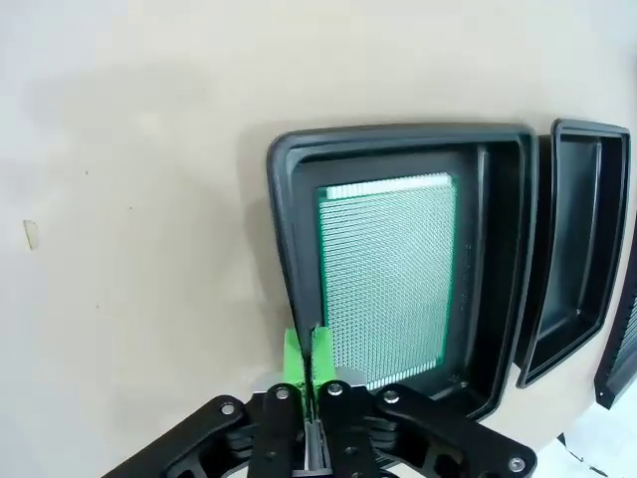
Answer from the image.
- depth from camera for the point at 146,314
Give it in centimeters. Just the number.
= 13.8
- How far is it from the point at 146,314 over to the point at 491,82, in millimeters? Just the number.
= 210
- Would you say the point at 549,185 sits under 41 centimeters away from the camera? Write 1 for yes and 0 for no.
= 1
